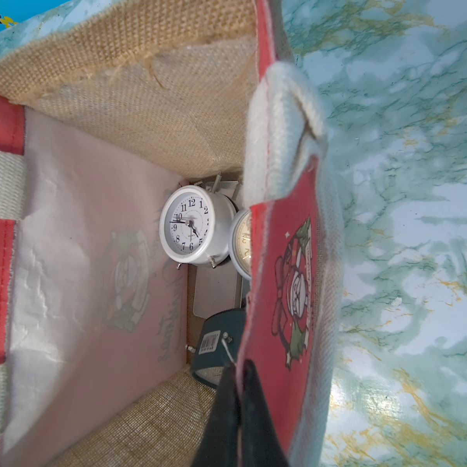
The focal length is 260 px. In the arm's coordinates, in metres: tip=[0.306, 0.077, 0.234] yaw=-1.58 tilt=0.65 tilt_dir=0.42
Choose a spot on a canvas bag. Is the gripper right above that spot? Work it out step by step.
Canvas bag: pixel (127, 115)
Where the gripper would land: (286, 299)
Offset right in the image ≈ -0.091 m
Offset up in the image ≈ 0.134 m
Image right, in the arm's axes = (cos(yaw), sin(yaw)) = (cos(-1.58), sin(-1.58)) = (-0.009, -1.000)
Image up, in the arm's axes = (-sin(yaw), cos(yaw)) = (1.000, -0.009)
Move = offset right · image right + offset up · image up = -0.091 · (-0.009, -1.000) + 0.134 · (1.000, -0.009) = (0.135, 0.090) m
Target = tip + move = (0.306, 0.077) + (0.135, 0.090) = (0.441, 0.167) m
Length of the move = √(0.135² + 0.090²) = 0.162 m
Lined up (within 0.02 m)? 0.162 ≥ 0.02, so no
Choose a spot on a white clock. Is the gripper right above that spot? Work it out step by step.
White clock: pixel (197, 216)
Where the gripper would land: (286, 299)
Offset right in the image ≈ -0.091 m
Offset up in the image ≈ 0.087 m
Image right, in the arm's axes = (cos(yaw), sin(yaw)) = (cos(-1.58), sin(-1.58)) = (-0.009, -1.000)
Image up, in the arm's axes = (-sin(yaw), cos(yaw)) = (1.000, -0.009)
Move = offset right · image right + offset up · image up = -0.091 · (-0.009, -1.000) + 0.087 · (1.000, -0.009) = (0.088, 0.090) m
Target = tip + move = (0.306, 0.077) + (0.088, 0.090) = (0.394, 0.167) m
Length of the move = √(0.088² + 0.090²) = 0.126 m
Lined up (within 0.02 m)? 0.126 ≥ 0.02, so no
